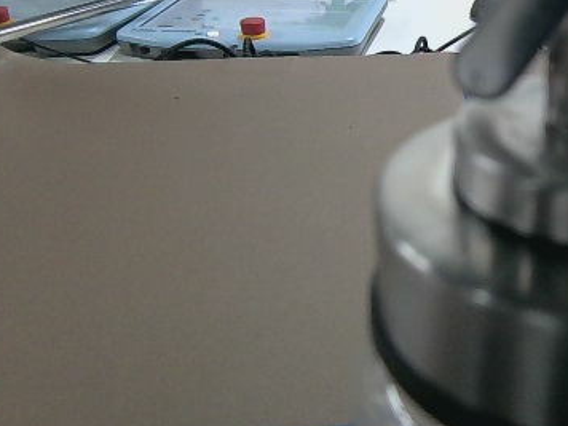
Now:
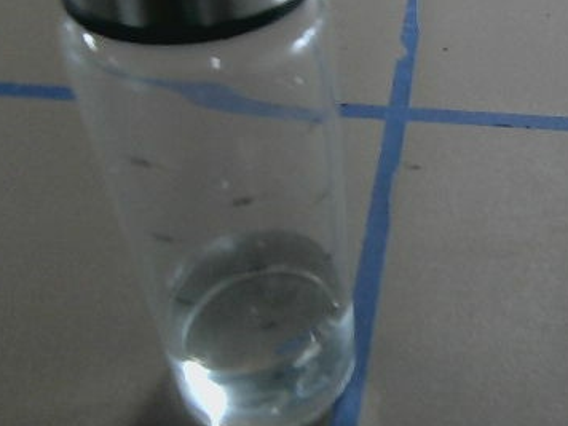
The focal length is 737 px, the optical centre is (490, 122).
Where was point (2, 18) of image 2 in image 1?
[6, 352]
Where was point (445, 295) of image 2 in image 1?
out of view
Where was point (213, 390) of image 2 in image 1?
out of view
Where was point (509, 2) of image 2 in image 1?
out of view
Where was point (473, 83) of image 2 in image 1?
out of view
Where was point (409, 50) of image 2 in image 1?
hidden
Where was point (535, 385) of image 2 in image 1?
out of view
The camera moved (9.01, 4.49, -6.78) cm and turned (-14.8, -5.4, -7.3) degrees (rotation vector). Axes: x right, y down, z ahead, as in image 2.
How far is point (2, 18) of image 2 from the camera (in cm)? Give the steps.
Match in image 1: (6, 352)
Lens distortion: small
Corrected for the turn = (6, 352) rotated by (14.8, 5.4, 7.3) degrees = (103, 95)
Parallax in x = 103 - 2 = 101 px
Pixels from centre = 103 - 490 = -387 px
Depth = (focal length * move right - pixels from centre * move ahead) / parallax = (737 * 9.01 - (-387) * (-6.78)) / 101 = (6640.37 - 2623.86) / 101 = 4016.51 / 101 = 39.8 cm
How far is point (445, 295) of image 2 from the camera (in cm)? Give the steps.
Match in image 1: out of view, so can't triangulate
Depth: about 28.5 cm
